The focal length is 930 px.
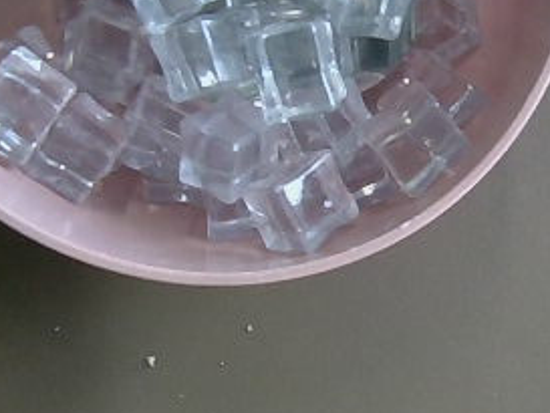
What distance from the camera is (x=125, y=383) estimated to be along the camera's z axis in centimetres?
34.6

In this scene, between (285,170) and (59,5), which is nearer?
(285,170)

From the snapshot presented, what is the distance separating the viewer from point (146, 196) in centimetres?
31.0

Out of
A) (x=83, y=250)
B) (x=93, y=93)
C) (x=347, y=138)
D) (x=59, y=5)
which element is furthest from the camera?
(x=59, y=5)

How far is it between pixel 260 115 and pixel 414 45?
6.7cm

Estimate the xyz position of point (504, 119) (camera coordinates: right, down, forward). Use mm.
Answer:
(64, -25, 259)

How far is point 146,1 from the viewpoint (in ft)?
0.881

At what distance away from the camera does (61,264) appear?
34.8 cm

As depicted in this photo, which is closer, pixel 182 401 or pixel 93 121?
pixel 93 121

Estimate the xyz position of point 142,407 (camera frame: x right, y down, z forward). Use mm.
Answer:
(-49, 74, 345)

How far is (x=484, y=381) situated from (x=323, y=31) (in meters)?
0.157

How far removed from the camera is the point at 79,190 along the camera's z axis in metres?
0.291

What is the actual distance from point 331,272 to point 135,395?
85mm

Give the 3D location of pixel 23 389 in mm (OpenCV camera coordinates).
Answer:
(-90, 67, 346)

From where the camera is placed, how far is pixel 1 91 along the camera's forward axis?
11.11 inches

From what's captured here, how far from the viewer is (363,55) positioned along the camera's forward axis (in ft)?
0.909

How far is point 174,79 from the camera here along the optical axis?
271 mm

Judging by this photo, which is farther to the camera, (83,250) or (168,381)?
(168,381)

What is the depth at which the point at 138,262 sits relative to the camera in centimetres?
25.8

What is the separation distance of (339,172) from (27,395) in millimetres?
151

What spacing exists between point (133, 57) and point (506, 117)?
0.114 m

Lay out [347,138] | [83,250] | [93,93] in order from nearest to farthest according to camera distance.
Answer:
[83,250], [347,138], [93,93]
